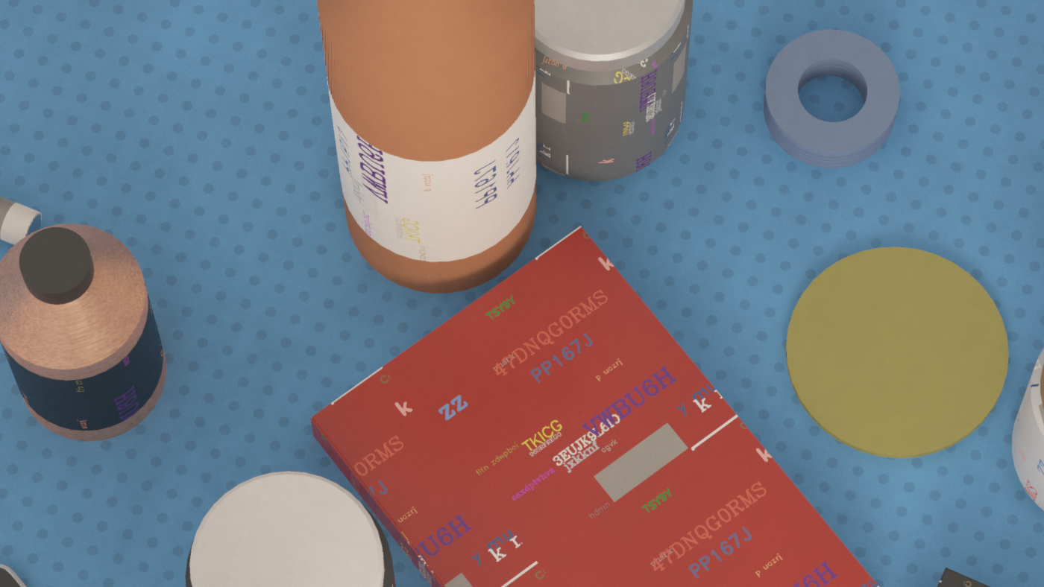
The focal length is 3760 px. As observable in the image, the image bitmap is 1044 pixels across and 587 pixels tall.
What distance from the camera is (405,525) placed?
64.94 inches

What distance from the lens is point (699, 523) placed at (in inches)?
64.92

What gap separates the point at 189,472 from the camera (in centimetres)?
168.5

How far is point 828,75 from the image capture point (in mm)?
1752

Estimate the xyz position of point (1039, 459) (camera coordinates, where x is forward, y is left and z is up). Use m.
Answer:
(1.630, -0.224, -0.072)

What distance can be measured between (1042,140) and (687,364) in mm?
206

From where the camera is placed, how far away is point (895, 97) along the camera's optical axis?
1.728 m

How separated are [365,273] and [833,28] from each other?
0.249 meters

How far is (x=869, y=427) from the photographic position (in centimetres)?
168.7

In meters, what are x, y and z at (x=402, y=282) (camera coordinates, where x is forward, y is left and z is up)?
(1.712, 0.054, 0.005)

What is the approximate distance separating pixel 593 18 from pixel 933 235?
8.33 inches

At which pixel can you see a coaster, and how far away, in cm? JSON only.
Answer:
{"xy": [896, 352], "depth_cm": 169.9}

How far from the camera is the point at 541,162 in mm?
1729

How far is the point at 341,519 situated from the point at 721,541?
18.7 centimetres

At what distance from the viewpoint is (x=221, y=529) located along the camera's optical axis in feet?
5.092
